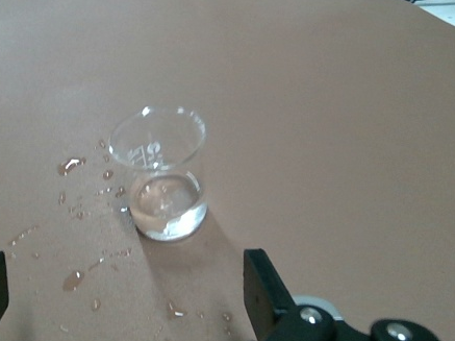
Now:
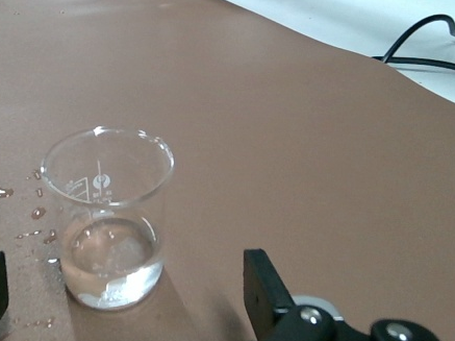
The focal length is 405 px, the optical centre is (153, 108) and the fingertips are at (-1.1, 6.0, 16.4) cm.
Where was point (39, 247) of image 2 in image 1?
[112, 200]
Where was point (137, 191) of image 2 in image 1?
[181, 154]
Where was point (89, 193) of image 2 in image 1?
[145, 158]
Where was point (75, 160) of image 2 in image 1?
[132, 135]
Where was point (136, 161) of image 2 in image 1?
[178, 131]
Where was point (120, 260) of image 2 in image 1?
[174, 205]
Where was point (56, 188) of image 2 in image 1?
[120, 159]
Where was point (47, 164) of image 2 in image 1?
[112, 142]
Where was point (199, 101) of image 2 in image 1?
[233, 64]
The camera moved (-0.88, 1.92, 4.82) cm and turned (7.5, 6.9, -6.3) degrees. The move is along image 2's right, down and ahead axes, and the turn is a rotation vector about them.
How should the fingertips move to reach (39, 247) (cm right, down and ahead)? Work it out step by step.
Match in image 1: (112, 200)
Lens distortion: small
Without the rotation = (112, 200) rotated by (-7.5, -6.9, 6.3) degrees = (46, 252)
Disparity in x = 46 - 39 = 7 px, too small to triangulate
Depth ≈ 19.5 cm
Right of the camera ≈ -5.6 cm
Down from the camera ≈ 6.8 cm
Offset = (right, down, depth) - fingertips = (-5.6, 6.8, 19.5) - (-1.1, 6.0, 16.4) = (-4.5, 0.8, 3.1) cm
Between the fingers? no
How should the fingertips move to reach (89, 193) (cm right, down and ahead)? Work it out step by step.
Match in image 1: (145, 158)
Lens distortion: small, but the shift is too small to rely on once the turn is undone
Depth ≈ 21.6 cm
Right of the camera = (x - centre x) * depth / focal length = (89 - 153) * 21.6 / 405 = -3.4 cm
Down from the camera = (y - centre y) * depth / focal length = (193 - 108) * 21.6 / 405 = 4.5 cm
Offset = (right, down, depth) - fingertips = (-3.4, 4.5, 21.6) - (-1.1, 6.0, 16.4) = (-2.3, -1.5, 5.2) cm
Between the fingers? no
